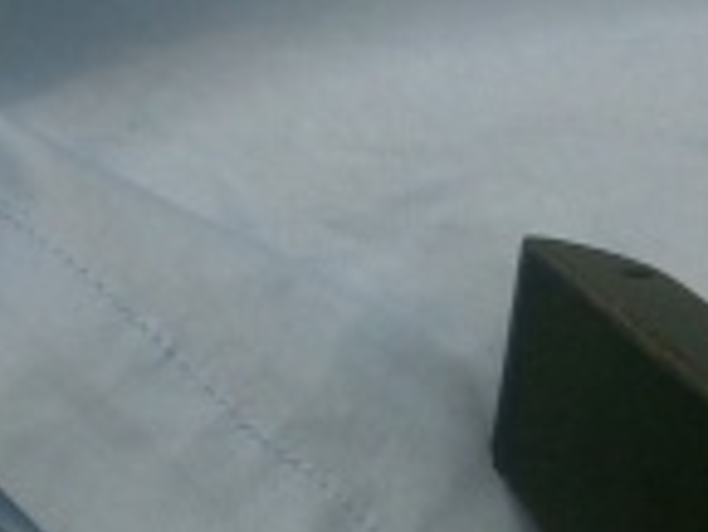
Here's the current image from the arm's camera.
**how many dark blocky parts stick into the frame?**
There is one, at the lower right.

**how far away is the spot at (231, 417) from the camera in this shot**
about 9.4 cm

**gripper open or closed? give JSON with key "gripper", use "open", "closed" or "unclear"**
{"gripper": "unclear"}

**What's the camera depth reading for the point at (456, 148)?**
about 11.1 cm

**Compute the norm of the vector from the point at (354, 231) to the spot at (231, 417).**
about 2.2 cm

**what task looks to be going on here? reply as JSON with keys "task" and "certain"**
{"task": "handling a piece of stitched pale cloth", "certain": false}

